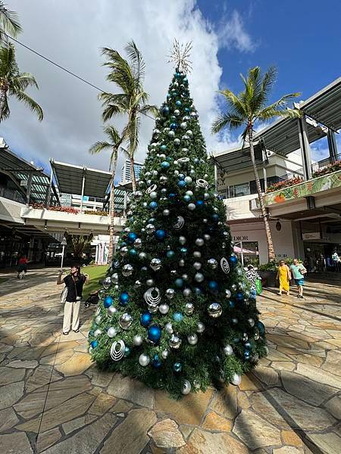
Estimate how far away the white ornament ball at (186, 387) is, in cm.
252.1
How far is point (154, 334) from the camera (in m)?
2.594
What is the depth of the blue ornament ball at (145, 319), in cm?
269.7
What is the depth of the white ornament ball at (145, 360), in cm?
258.4
